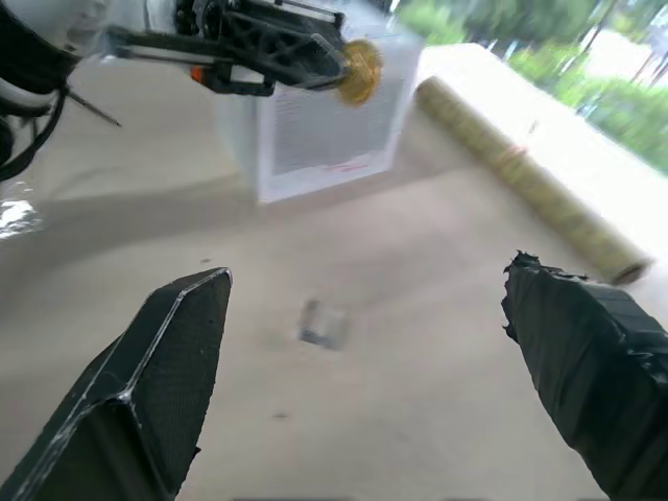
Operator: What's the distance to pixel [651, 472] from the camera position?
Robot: Approximately 62 mm.
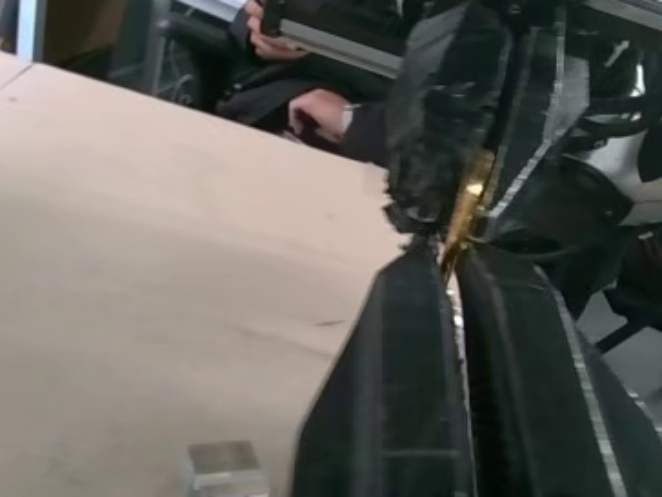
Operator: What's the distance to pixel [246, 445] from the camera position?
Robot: Approximately 312 mm.
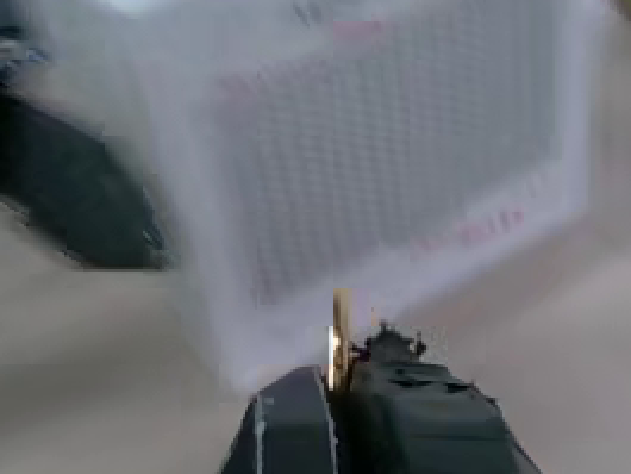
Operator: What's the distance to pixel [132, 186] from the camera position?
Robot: Approximately 197 mm.
